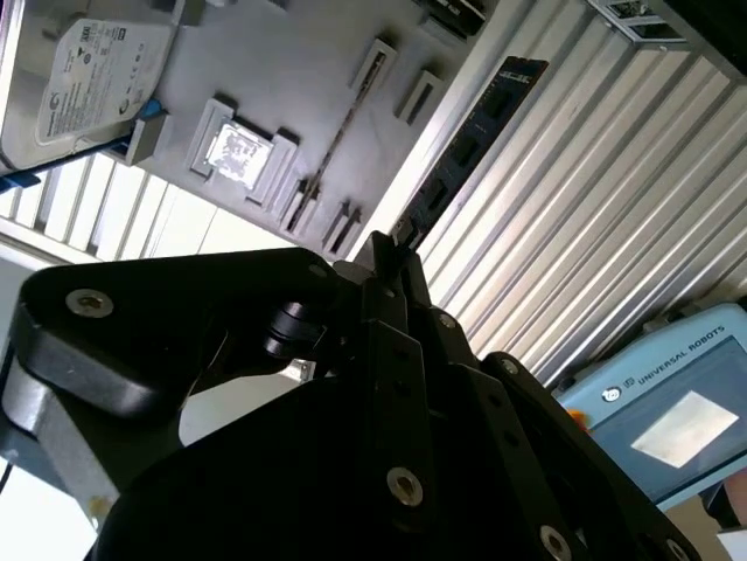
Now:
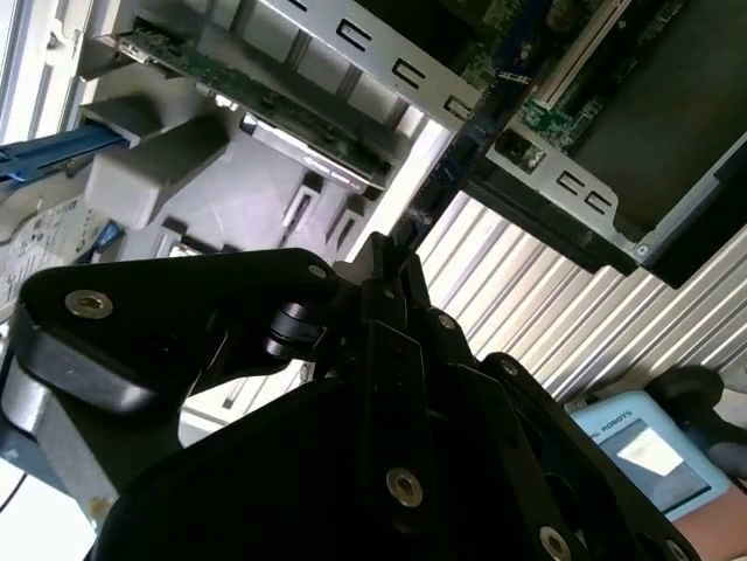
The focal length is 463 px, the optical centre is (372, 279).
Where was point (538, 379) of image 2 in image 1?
[615, 296]
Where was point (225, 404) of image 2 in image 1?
hidden
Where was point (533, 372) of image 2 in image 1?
[610, 287]
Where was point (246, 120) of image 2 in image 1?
out of view
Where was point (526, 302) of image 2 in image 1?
[609, 201]
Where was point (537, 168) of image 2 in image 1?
out of view
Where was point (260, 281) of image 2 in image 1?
on the gripper
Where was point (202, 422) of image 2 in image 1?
hidden
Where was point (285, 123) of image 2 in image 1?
out of view
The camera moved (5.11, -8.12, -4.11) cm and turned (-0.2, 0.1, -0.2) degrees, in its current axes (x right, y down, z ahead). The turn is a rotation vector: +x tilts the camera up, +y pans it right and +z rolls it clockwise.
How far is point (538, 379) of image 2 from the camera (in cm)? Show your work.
Same point in image 1: (615, 296)
Lens distortion: small
With the camera's turn undone = (615, 296) rotated by (0.2, -0.1, 0.2) degrees = (614, 295)
Disparity in y = 295 - 379 = -84 px
Pixels from centre = 295 - 279 = 16 px
Depth = (focal length · move down - pixels from centre · move ahead) / disparity = (463 · (-8.12) - 16 · (-4.11)) / (-84) = (-3759.56 - (-65.76)) / (-84) = -3693.8 / (-84) = 44.0 cm
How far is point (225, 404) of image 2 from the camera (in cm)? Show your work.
Same point in image 1: hidden, so can't triangulate
Depth by eye ≈ 44.7 cm
